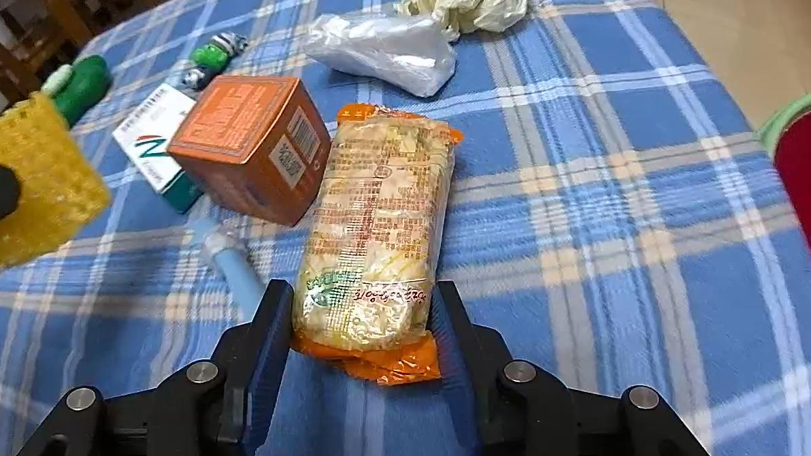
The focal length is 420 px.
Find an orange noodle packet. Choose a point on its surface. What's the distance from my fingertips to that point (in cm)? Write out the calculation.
Where the fingertips would meet: at (369, 298), depth: about 12.9 cm
Orange noodle packet: at (382, 227), depth: about 12.4 cm
Forward = object depth - fingertip depth = 12.4 - 12.9 = -0.5 cm
Right of the fingertips: about 0.4 cm
Down from the fingertips: about -2.3 cm
Distance = sqrt(forward^2 + right^2 + down^2) = sqrt((-0.5)^2 + 0.4^2 + (-2.3)^2) = 2.4 cm
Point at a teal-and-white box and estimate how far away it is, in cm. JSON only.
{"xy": [154, 139], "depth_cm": 20.7}
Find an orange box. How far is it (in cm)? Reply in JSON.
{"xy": [253, 142], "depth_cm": 14.4}
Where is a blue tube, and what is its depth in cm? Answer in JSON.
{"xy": [233, 256], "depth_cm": 15.3}
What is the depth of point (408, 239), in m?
0.121
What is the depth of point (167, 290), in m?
0.171
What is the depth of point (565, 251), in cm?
13.2
